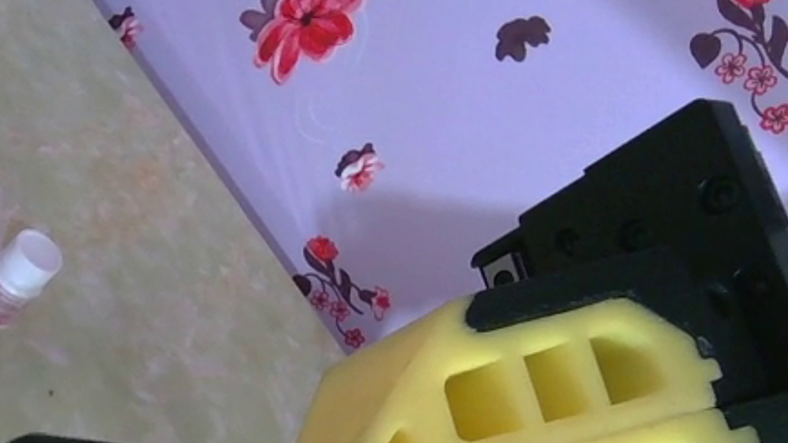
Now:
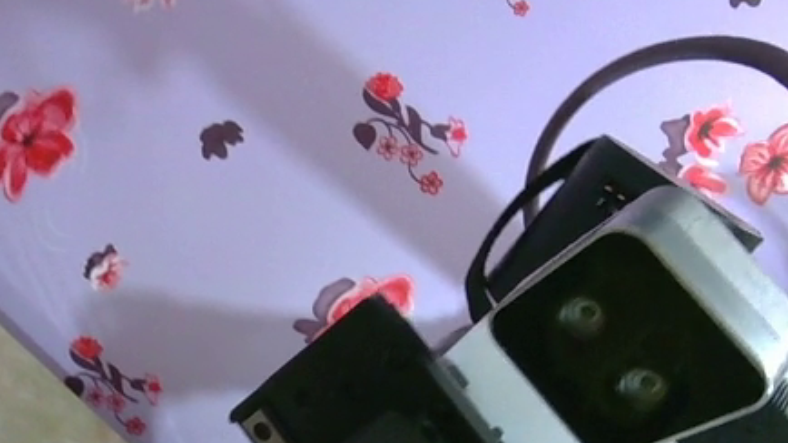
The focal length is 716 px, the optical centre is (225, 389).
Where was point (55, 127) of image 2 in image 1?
[338, 7]
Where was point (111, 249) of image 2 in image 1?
[369, 149]
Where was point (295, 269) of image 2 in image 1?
hidden
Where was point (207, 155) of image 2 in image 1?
[501, 55]
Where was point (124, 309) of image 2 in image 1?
[368, 215]
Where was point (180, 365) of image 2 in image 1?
[415, 284]
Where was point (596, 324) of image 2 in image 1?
moved
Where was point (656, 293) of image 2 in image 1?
moved
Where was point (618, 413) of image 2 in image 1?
moved
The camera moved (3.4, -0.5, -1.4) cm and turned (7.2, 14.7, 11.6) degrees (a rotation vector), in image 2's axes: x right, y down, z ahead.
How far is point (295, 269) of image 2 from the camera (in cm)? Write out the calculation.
Same point in image 1: hidden, so can't triangulate
Depth by eye ≈ 68.7 cm
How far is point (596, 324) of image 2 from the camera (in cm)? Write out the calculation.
Same point in image 1: it moved, so can't triangulate
Depth by eye ≈ 14.2 cm
